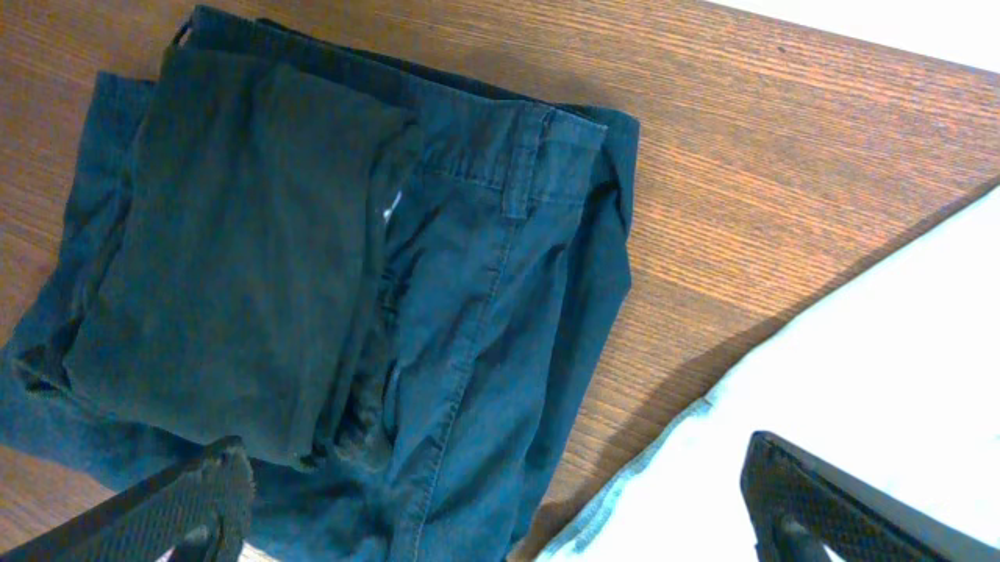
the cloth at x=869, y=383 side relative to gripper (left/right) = Right.
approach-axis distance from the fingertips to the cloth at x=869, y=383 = 12 centimeters.
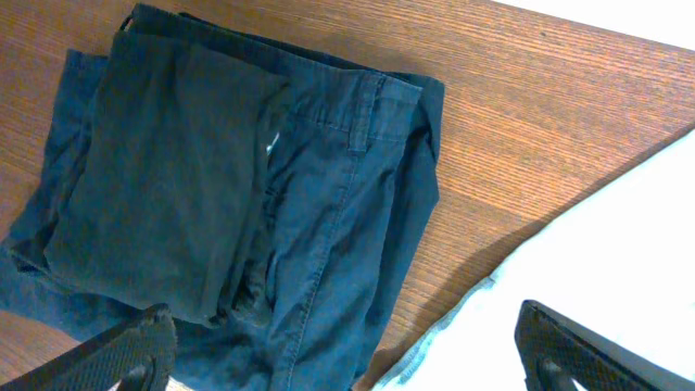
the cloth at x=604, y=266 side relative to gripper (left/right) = Right.
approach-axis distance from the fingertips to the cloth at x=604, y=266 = 12 centimeters.
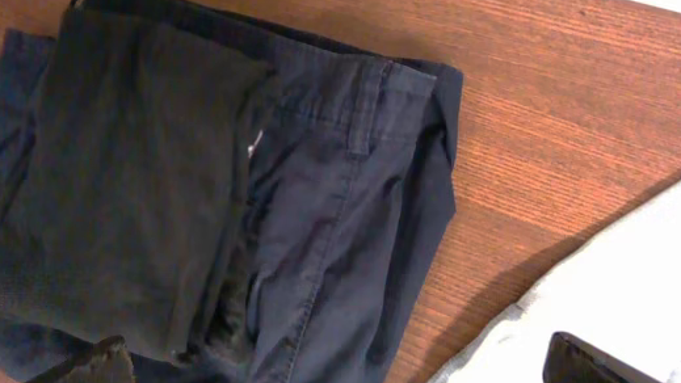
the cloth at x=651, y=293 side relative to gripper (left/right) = Right.
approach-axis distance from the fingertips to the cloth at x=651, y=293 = 12 centimeters.
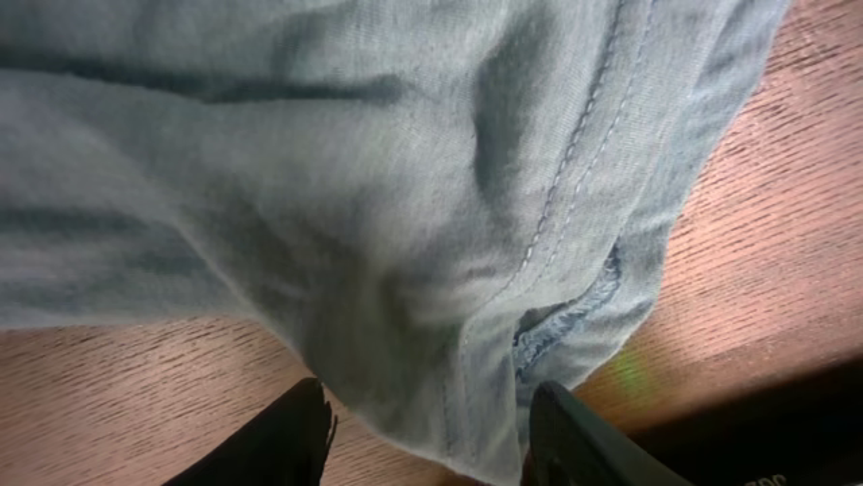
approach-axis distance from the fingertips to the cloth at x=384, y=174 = 1 centimeter.
